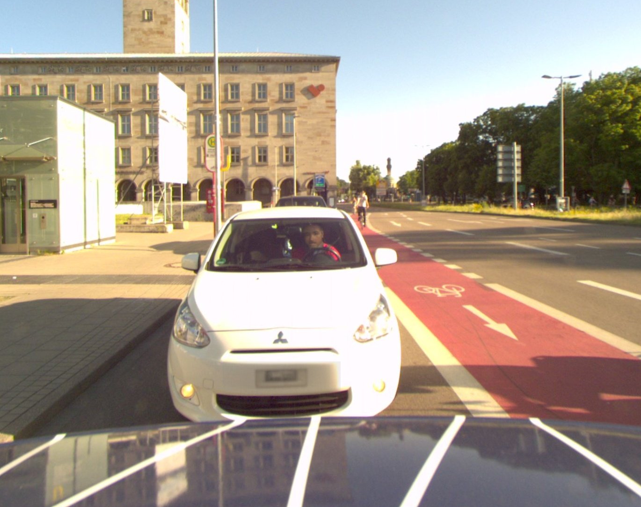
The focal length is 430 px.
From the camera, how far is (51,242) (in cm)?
1131

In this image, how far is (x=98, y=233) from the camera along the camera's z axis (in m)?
13.5

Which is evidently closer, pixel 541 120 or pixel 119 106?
pixel 119 106

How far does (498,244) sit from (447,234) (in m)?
3.84

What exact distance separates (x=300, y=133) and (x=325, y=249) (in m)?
51.3

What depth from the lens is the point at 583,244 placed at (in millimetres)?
13354

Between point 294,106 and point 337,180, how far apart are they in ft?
36.4

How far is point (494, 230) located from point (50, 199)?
16896 mm

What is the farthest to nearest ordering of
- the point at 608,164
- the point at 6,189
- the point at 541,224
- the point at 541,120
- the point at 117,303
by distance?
the point at 541,120 → the point at 608,164 → the point at 541,224 → the point at 6,189 → the point at 117,303

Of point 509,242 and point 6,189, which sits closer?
point 6,189

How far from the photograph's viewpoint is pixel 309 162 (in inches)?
2164

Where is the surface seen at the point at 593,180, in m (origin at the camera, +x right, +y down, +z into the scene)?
(36.04, -9.78, 55.85)

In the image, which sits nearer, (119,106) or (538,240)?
(538,240)

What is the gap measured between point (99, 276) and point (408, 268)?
6653 mm

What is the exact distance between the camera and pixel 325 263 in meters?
4.61

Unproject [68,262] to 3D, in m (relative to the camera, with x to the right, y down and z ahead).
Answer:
(-6.45, 0.18, 10.93)

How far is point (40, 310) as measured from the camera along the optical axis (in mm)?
6409

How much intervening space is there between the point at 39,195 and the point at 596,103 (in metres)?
60.6

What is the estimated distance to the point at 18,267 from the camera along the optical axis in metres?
10.1

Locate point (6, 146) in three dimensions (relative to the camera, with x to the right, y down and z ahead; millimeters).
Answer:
(-8284, -2833, 10885)

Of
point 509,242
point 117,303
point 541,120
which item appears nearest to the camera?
point 117,303

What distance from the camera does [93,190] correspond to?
13.1 meters

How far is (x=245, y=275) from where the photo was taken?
15.3ft
